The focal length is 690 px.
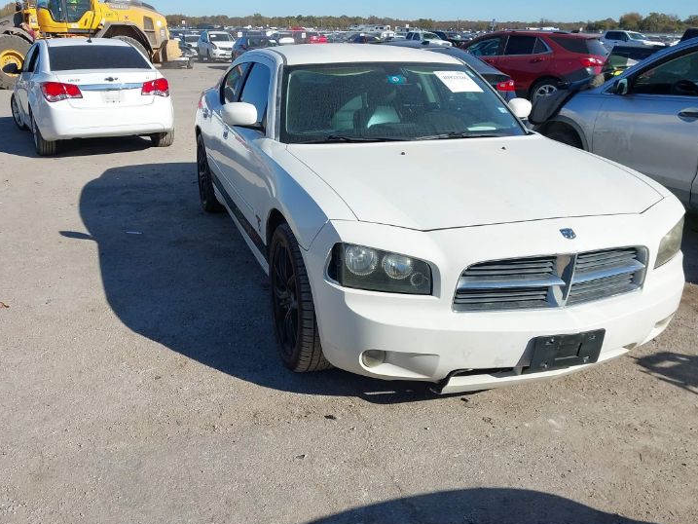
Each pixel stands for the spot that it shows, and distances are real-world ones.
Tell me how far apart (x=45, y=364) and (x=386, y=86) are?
2751 mm

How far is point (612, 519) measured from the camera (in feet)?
9.13

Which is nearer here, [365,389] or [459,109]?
[365,389]

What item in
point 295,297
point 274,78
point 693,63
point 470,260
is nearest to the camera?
point 470,260

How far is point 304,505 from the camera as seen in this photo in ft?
9.22

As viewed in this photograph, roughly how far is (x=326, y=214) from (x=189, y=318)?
168cm

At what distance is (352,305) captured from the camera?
121 inches

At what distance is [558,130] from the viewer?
23.2 feet

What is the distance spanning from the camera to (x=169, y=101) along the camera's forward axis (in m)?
9.73

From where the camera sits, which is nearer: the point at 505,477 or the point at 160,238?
the point at 505,477

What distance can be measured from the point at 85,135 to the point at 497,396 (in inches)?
290

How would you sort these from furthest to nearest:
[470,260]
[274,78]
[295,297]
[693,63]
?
[693,63] > [274,78] > [295,297] > [470,260]

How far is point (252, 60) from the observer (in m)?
5.45

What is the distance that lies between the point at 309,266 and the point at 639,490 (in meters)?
1.74

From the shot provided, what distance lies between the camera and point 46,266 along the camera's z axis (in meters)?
5.39

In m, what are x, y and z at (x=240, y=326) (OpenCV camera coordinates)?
(-0.69, 0.41, 4.38)

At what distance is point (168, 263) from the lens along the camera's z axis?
5493 millimetres

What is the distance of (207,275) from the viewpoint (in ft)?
17.2

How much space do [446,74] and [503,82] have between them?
20.8 ft

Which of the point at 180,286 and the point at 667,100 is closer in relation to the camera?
the point at 180,286

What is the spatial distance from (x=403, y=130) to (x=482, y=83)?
944mm

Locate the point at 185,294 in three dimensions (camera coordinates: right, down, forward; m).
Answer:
(-1.16, 0.23, 4.87)

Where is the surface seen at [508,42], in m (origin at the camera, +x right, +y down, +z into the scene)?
(3.56, -4.90, 15.56)
